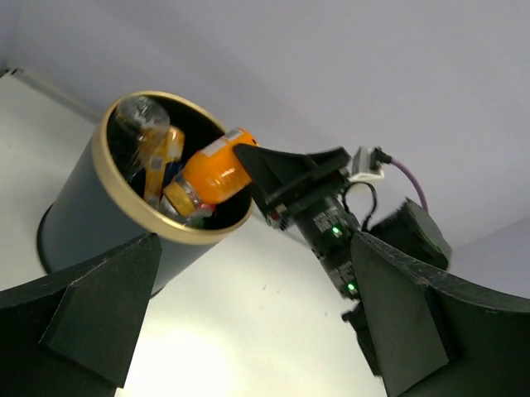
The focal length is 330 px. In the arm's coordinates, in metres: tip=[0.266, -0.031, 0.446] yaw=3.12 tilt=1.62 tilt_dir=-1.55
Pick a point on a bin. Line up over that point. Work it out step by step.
Bin: pixel (96, 214)
Where the gripper would land: below the picture
Error right in the picture ~ -0.043 m
Error up in the picture ~ 0.150 m
Picture right, in the arm's axes = (cos(yaw), sin(yaw)) = (cos(3.12), sin(3.12)) = (-1.000, 0.022)
Picture up, in the arm's axes = (-sin(yaw), cos(yaw)) = (-0.022, -1.000)
Move = error right * picture right + error up * picture up = -0.043 * (-1.000, 0.022) + 0.150 * (-0.022, -1.000) = (0.040, -0.151) m
New position = tip + move = (0.266, -0.031) + (0.040, -0.151) = (0.306, -0.182) m
Distance to move = sqrt(0.040**2 + (-0.151)**2) = 0.156 m
Already lined up (within 0.02 m)? 0.156 >= 0.02, so no
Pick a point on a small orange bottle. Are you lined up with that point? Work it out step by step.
Small orange bottle: pixel (214, 175)
Where the gripper would land: below the picture
Error right in the picture ~ 0.039 m
Error up in the picture ~ 0.178 m
Picture right, in the arm's axes = (cos(yaw), sin(yaw)) = (cos(3.12), sin(3.12)) = (-1.000, 0.022)
Picture up, in the arm's axes = (-sin(yaw), cos(yaw)) = (-0.022, -1.000)
Move = error right * picture right + error up * picture up = 0.039 * (-1.000, 0.022) + 0.178 * (-0.022, -1.000) = (-0.043, -0.177) m
New position = tip + move = (0.266, -0.031) + (-0.043, -0.177) = (0.223, -0.208) m
Distance to move = sqrt((-0.043)**2 + (-0.177)**2) = 0.182 m
Lined up (within 0.02 m)? 0.182 >= 0.02, so no
